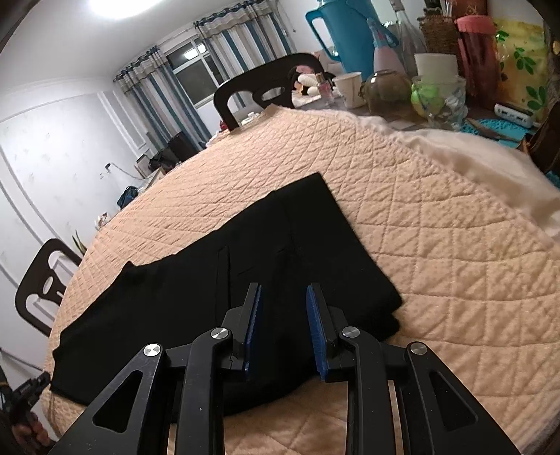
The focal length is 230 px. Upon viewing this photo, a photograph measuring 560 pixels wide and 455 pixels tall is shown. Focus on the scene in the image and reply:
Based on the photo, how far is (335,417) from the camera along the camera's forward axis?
0.09 metres

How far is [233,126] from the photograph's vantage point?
26.40 inches

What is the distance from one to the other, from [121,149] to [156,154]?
1.04 meters

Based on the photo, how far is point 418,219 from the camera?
0.505 ft

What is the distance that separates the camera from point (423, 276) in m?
0.12

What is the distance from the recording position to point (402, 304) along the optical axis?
0.12m

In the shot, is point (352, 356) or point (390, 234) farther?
point (390, 234)

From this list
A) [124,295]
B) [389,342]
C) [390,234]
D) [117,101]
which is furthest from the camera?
[117,101]

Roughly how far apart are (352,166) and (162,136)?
4.41 meters

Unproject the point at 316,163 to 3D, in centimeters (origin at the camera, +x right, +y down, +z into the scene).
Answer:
(4.8, -8.4, 28.6)

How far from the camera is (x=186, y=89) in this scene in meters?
3.31

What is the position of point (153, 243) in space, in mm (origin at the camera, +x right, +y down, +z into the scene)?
(-219, 26, 345)

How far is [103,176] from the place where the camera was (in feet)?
6.56

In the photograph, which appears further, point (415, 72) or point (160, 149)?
point (160, 149)

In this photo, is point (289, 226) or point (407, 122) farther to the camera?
point (407, 122)

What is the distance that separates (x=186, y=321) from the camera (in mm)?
167

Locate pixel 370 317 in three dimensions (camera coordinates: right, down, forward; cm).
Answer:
(4.9, 4.9, 10.9)

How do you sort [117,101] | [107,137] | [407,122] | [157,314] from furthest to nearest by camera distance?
[117,101], [107,137], [407,122], [157,314]

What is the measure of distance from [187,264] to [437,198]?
244 millimetres

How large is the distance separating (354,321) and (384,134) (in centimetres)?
22.3

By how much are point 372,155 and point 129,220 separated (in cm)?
61.6

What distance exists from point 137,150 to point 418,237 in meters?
3.98

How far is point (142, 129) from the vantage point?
333.7 centimetres
